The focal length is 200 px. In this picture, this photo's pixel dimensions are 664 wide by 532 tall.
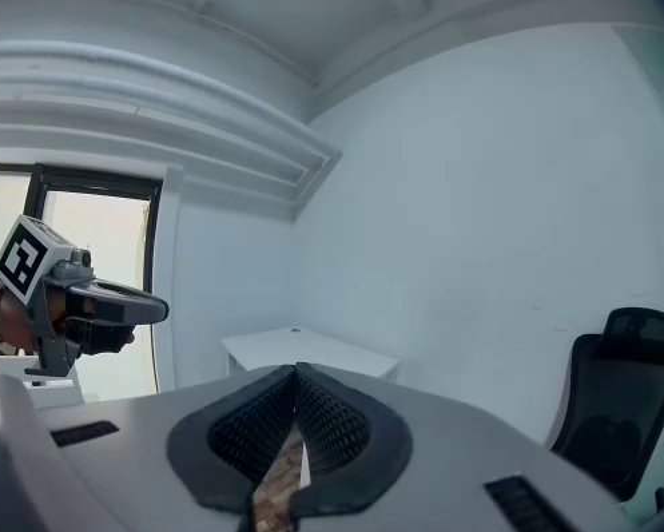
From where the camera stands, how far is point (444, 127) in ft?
2.88

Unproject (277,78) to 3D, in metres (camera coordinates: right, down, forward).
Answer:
(-0.430, -1.702, 1.368)

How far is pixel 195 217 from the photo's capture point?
1.07 m

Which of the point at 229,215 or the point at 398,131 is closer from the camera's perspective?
the point at 398,131

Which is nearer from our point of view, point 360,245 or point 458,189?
point 458,189

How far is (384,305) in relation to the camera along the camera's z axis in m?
1.09

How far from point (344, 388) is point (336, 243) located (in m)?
1.28

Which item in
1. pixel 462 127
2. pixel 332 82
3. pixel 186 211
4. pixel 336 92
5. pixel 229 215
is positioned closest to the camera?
pixel 462 127

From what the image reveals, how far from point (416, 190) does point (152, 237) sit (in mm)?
1646

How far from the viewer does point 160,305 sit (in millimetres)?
161

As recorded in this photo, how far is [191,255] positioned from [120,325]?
1.15m

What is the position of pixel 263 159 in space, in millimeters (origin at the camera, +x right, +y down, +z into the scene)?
(-505, -823, 1375)

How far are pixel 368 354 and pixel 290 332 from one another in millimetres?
566

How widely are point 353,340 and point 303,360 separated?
38.2 centimetres

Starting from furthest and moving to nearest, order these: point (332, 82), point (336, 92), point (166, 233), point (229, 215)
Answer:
point (332, 82) > point (336, 92) > point (229, 215) > point (166, 233)

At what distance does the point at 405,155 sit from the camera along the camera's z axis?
40.48 inches

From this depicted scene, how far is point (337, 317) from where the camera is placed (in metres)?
1.30

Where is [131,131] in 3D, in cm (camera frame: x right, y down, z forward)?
(-113.4, -80.2, 68.5)

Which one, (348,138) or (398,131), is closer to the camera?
(398,131)

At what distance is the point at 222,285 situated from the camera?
4.001ft

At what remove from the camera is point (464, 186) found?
837mm

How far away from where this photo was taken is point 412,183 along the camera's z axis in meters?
1.01

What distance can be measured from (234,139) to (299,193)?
69.1cm
